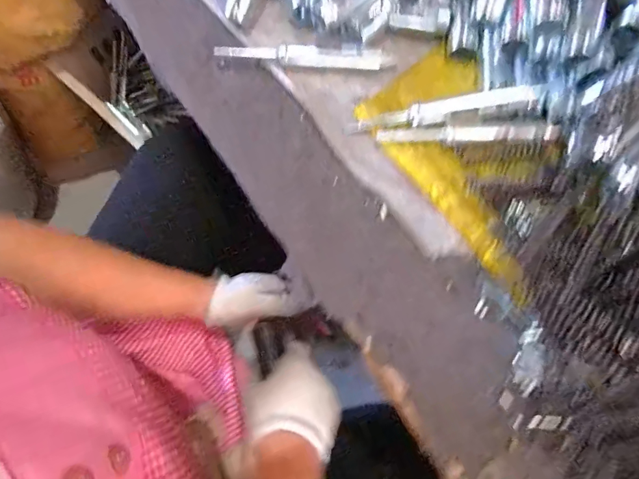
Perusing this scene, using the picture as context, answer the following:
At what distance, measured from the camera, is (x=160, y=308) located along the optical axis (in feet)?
1.351

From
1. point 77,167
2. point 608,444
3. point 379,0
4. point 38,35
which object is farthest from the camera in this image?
point 77,167

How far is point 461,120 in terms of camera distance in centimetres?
32.9

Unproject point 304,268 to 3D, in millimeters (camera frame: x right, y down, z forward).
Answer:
(-12, 23, 340)

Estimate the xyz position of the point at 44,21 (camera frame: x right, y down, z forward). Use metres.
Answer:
(-0.408, -0.324, 0.598)

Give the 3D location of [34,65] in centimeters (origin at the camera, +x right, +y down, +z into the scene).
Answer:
(-53.0, -32.3, 75.1)

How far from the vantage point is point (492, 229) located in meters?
0.325

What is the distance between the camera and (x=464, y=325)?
31.4 centimetres

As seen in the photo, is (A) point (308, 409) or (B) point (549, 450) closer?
(B) point (549, 450)

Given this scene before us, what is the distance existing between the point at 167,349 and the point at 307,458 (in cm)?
21.2

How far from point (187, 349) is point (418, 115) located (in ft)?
1.194

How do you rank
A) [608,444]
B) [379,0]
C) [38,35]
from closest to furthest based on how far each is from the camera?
[608,444]
[379,0]
[38,35]

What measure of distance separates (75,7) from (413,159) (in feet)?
1.961

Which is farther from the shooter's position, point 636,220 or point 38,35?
point 38,35

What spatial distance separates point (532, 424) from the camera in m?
0.296

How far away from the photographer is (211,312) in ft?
1.393

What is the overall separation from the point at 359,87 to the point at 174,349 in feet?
1.146

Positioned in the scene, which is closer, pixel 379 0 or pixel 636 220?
pixel 636 220

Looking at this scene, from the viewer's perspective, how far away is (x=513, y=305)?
0.314 m

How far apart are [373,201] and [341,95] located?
3.84 inches

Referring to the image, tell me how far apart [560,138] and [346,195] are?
18.2 cm

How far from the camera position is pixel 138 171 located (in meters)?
0.504

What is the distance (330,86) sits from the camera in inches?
13.87
